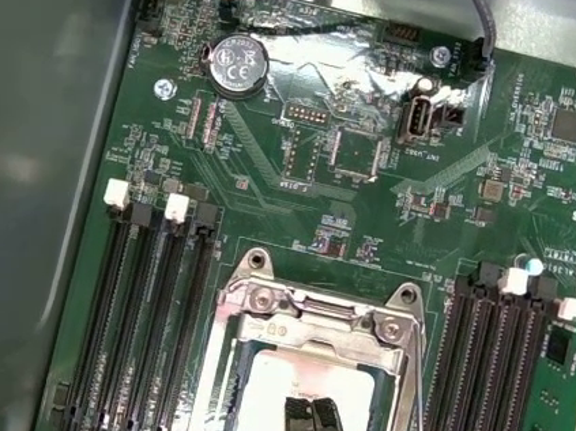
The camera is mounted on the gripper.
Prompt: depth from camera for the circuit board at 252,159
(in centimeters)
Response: 19

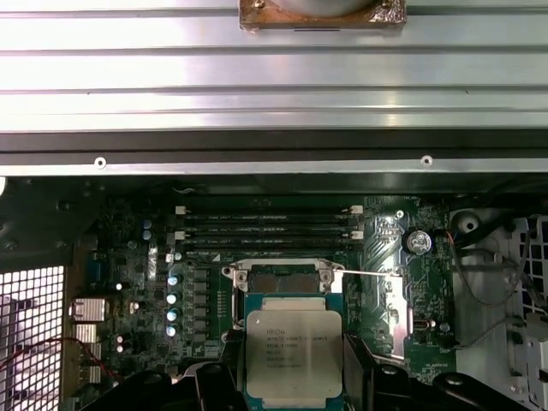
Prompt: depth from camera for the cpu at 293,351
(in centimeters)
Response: 15

